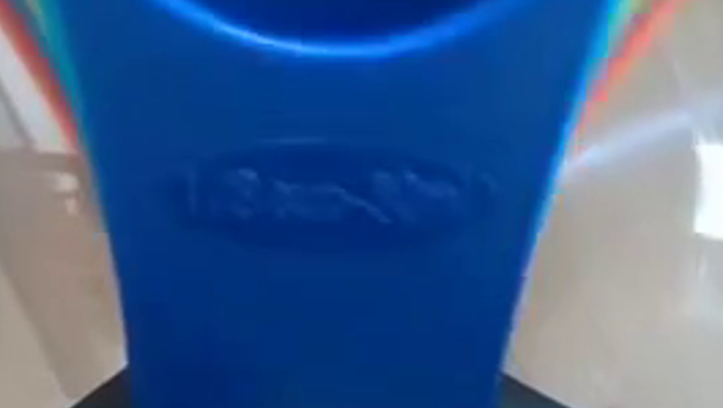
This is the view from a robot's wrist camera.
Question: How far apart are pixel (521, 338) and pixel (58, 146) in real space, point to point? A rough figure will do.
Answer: About 9cm

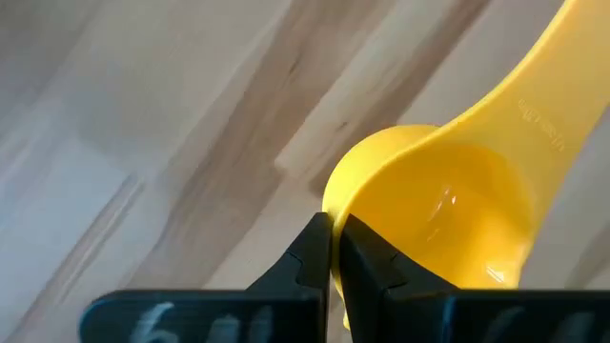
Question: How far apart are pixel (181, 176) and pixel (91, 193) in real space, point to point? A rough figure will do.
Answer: About 4cm

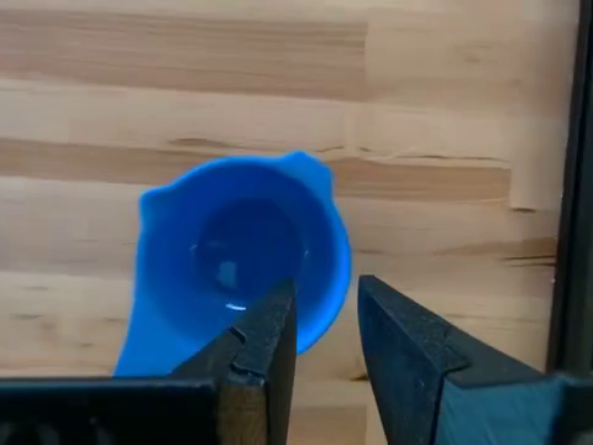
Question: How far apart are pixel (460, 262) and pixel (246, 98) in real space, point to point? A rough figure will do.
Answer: About 13cm

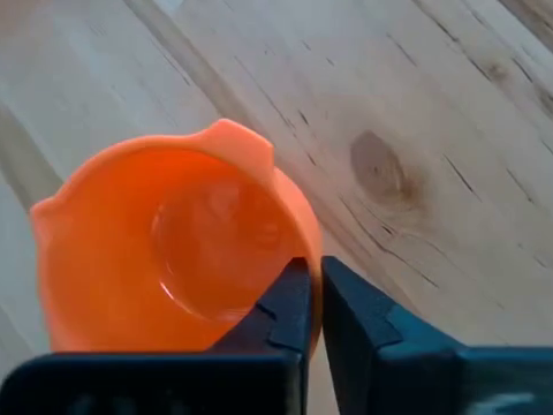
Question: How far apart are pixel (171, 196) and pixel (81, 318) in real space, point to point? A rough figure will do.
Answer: About 5cm

